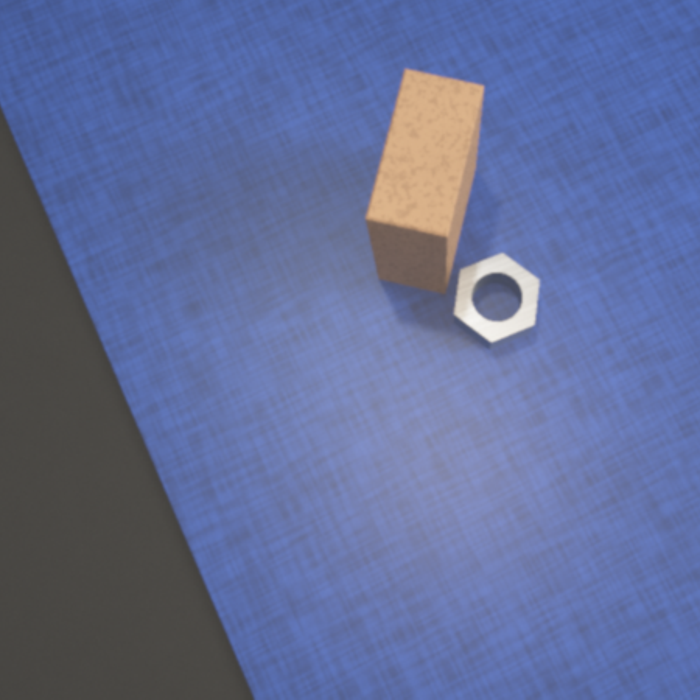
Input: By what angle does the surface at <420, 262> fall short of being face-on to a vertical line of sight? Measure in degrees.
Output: around 90 deg
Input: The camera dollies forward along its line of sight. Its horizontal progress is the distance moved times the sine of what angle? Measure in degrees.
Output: around 13 deg
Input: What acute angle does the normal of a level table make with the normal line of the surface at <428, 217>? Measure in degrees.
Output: around 0 deg
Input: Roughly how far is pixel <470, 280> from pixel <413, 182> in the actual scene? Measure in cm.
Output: around 6.7 centimetres
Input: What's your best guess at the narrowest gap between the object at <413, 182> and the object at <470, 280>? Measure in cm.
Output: around 0.4 centimetres
